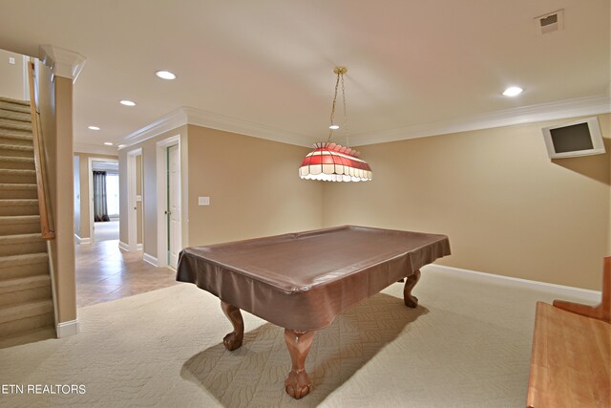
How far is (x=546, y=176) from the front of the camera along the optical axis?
350cm

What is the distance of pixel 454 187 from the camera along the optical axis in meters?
4.19

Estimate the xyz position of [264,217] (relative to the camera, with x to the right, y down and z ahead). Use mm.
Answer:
(-700, 231, 4758)

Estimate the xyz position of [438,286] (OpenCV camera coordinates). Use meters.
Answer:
(1.80, 1.11, 3.72)

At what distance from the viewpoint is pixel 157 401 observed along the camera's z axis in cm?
164

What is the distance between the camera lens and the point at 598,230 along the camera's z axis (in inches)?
127

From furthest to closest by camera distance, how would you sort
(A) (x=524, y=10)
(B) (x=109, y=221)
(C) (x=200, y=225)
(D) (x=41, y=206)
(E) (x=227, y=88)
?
(B) (x=109, y=221), (C) (x=200, y=225), (E) (x=227, y=88), (D) (x=41, y=206), (A) (x=524, y=10)

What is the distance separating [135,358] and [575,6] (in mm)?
3761

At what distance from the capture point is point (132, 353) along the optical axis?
214 centimetres

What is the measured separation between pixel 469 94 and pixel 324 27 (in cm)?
212

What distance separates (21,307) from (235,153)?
2876 mm

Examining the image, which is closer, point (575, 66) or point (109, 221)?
point (575, 66)

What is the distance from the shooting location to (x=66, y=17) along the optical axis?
1.79 m

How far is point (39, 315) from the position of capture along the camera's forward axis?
248 centimetres

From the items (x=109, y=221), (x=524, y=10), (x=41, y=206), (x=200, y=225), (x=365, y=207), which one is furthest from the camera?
(x=109, y=221)

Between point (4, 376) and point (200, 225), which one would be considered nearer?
point (4, 376)

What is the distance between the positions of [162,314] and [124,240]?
3950 mm

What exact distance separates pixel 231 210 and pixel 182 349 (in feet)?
7.57

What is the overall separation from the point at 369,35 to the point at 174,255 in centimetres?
408

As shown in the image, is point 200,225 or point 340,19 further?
point 200,225

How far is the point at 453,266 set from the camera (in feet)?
14.0

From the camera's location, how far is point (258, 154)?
4.61 metres

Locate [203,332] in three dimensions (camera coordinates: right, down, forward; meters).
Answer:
(-0.91, 1.16, 2.47)
